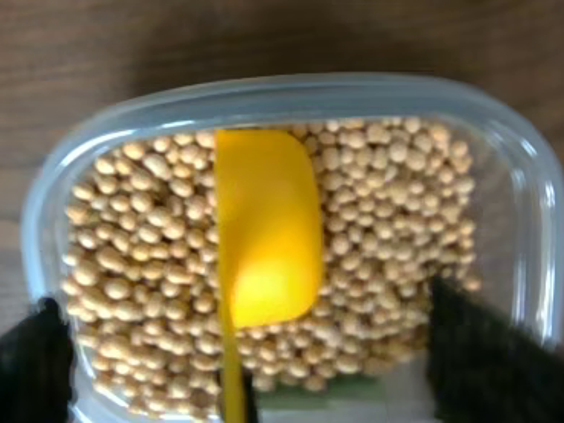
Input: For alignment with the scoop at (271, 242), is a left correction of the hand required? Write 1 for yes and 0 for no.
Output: 0
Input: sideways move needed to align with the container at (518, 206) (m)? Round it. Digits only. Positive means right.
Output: 0.09
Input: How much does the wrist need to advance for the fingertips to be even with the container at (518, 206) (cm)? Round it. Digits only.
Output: 6
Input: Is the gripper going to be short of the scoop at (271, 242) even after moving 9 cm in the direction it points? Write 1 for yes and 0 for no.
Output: 0
